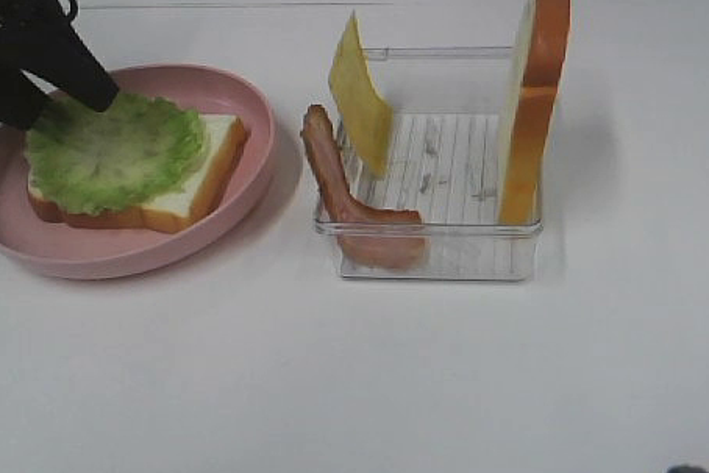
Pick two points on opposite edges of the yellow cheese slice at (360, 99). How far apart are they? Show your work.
Real size: about 9.2 cm
Edges: (339, 41), (387, 169)
Apparent size = sqrt((387 - 339)^2 + (169 - 41)^2) = 137 px
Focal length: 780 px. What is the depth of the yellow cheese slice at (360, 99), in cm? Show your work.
Depth = focal length * real size / apparent size = 780 * 9.2 / 137 = 52.4 cm
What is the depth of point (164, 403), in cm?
42.9
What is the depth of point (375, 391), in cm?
42.7
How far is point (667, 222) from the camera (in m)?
0.50
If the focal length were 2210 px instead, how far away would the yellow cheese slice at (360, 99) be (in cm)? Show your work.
Depth = focal length * real size / apparent size = 2210 * 9.2 / 137 = 148.4 cm
